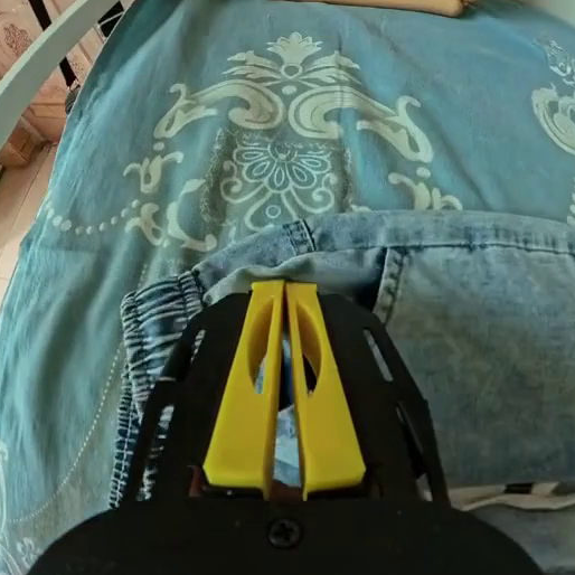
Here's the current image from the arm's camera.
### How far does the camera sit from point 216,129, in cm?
27 cm

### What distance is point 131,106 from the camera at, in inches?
12 in

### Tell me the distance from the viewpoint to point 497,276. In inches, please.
8 in

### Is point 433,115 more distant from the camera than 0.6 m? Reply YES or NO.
NO

